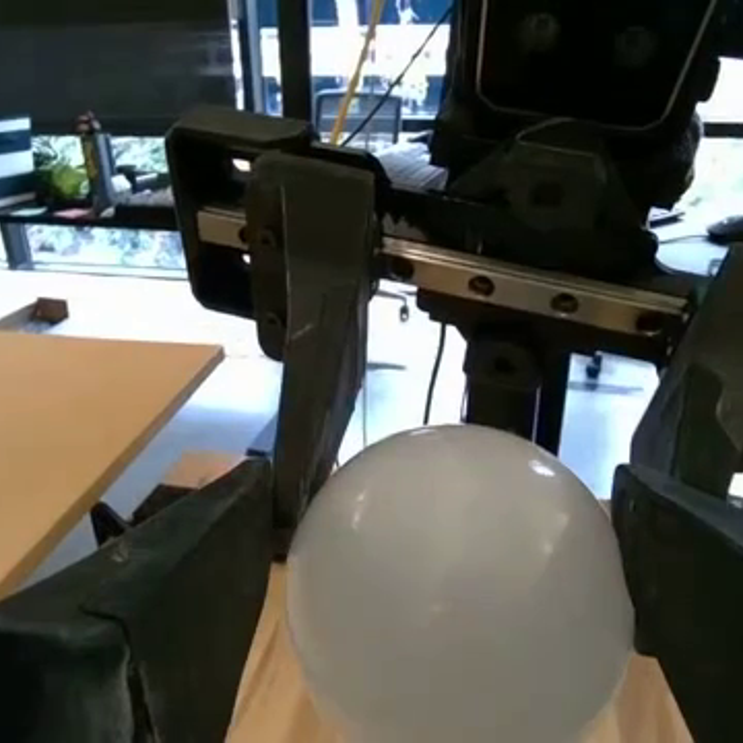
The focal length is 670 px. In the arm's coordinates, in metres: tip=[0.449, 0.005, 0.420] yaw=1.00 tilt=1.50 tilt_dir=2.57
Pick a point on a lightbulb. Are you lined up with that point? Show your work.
Lightbulb: at (461, 609)
Spot straight below the gripper: (430, 493)
Offset right in the picture ≈ 0.004 m
Offset up in the picture ≈ -0.015 m
Picture right, in the arm's axes = (cos(yaw), sin(yaw)) = (cos(1.00), sin(1.00)) = (0.540, 0.841)
Picture up, in the arm's axes = (-sin(yaw), cos(yaw)) = (-0.841, 0.540)
Move = offset right × picture right + offset up × picture up = 0.004 × (0.540, 0.841) + (-0.015) × (-0.841, 0.540) = (0.015, -0.005) m
Goal = tip + move = (0.449, 0.005) + (0.015, -0.005) = (0.464, 0.000) m
Length of the move = √(0.015² + (-0.005)²) = 0.016 m
Lined up (within 0.02 m)? 0.016 < 0.02, so yes
